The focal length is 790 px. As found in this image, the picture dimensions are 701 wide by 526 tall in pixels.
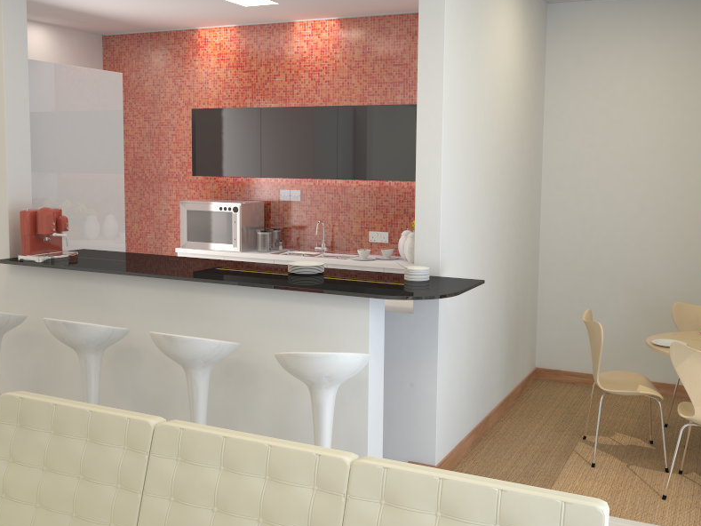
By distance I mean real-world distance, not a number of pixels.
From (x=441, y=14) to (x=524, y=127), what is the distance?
1.92 meters

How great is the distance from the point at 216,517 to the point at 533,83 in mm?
4569

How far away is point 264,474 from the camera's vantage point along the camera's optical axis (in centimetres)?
264

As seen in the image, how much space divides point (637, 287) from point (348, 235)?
2.65 m

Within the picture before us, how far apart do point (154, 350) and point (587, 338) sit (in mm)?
3699

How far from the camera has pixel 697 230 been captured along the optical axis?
6.11 meters

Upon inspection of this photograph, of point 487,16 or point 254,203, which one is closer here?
point 487,16

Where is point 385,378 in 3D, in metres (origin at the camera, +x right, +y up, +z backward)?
(0.21, -0.69, -4.70)

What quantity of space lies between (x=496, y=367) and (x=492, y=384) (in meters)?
0.13

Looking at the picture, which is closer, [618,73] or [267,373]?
[267,373]

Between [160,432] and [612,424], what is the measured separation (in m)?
3.86

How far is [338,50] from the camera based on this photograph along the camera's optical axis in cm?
732

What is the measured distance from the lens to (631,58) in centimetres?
618

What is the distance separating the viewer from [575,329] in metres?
6.63

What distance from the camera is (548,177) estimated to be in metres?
6.58

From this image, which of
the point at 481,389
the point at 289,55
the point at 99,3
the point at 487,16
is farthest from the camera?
the point at 289,55

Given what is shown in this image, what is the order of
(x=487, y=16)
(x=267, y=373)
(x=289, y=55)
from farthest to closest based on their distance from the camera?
(x=289, y=55), (x=487, y=16), (x=267, y=373)

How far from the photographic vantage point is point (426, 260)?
177 inches

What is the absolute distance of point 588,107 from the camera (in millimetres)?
6373

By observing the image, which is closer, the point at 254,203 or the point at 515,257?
the point at 515,257

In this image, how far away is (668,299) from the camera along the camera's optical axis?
20.6 feet

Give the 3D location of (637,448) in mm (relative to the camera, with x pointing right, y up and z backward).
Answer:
(1896, -1222, -5191)

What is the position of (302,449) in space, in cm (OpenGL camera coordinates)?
(-16, -61, -259)
